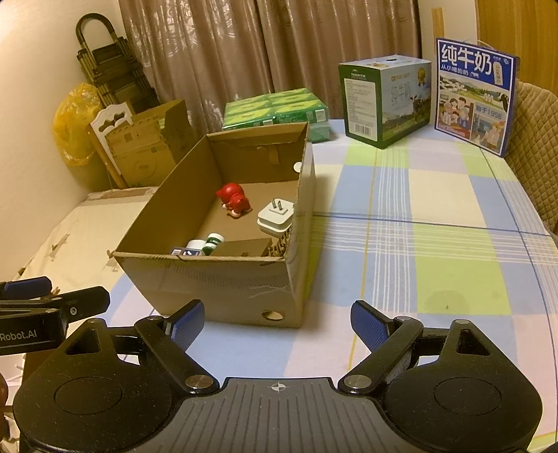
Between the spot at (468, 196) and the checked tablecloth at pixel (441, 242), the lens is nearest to the checked tablecloth at pixel (441, 242).
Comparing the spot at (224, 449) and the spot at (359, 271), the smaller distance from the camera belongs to the spot at (224, 449).
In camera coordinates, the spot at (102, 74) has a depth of 1.294 m.
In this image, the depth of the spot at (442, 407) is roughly 0.041 m.
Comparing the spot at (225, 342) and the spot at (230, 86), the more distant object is the spot at (230, 86).
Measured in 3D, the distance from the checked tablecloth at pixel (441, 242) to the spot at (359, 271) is 0.147 m.
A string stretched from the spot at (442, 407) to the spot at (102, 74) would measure 2.044 m.
